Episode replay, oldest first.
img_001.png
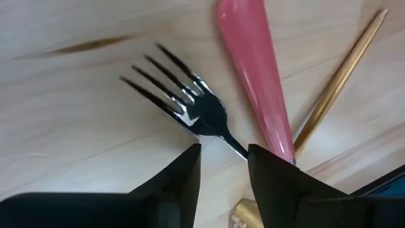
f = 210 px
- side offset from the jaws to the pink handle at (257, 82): Right: 1.3 cm.
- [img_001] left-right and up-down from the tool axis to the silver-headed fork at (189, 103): Left: 1.7 cm / up: 3.0 cm.
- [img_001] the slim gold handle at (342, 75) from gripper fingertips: 7.4 cm.
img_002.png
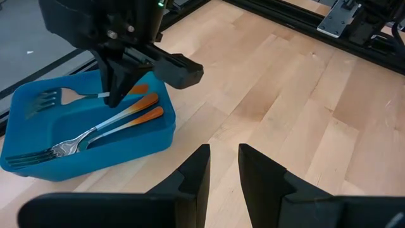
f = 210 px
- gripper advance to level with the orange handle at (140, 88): 22.2 cm.
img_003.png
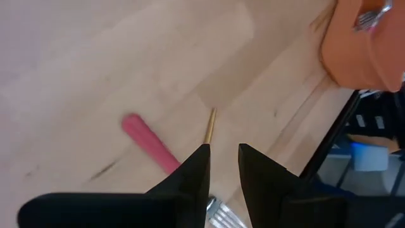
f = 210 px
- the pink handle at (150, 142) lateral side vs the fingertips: Left.
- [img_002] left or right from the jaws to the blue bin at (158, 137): Left.
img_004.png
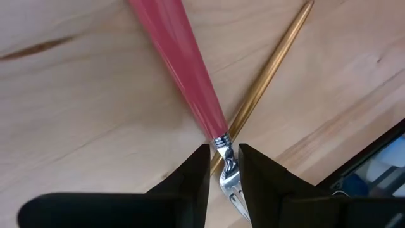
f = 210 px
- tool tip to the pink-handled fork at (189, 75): 4.4 cm.
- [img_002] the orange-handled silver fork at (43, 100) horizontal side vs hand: Left.
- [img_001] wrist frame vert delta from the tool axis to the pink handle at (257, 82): Up: 3.8 cm.
